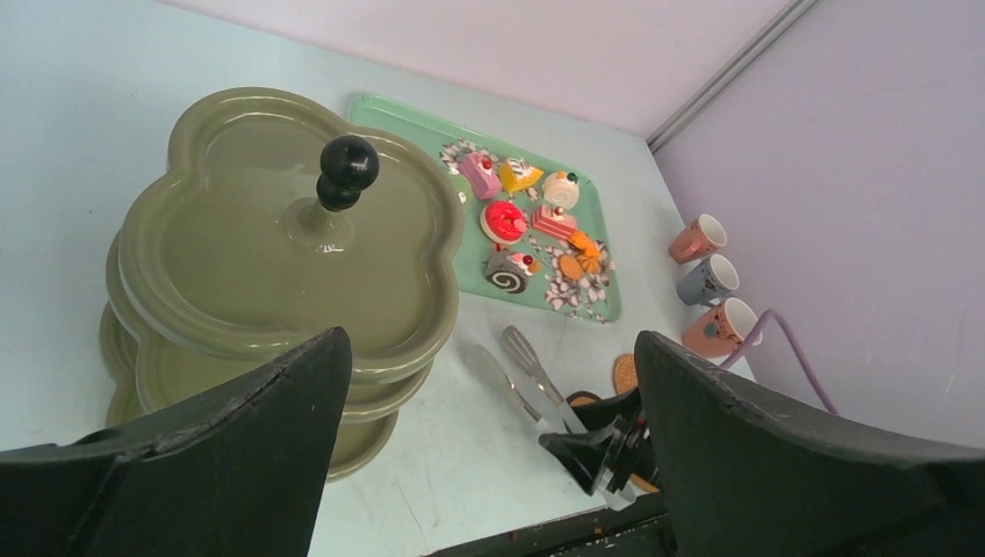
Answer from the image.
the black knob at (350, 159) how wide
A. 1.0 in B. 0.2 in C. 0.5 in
A. 1.0 in
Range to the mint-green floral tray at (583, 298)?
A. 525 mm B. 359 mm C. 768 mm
C. 768 mm
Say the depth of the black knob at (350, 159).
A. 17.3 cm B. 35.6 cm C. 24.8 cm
C. 24.8 cm
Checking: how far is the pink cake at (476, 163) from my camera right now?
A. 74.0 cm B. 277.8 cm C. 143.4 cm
A. 74.0 cm
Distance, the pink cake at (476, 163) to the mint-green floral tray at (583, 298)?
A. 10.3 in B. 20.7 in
A. 10.3 in
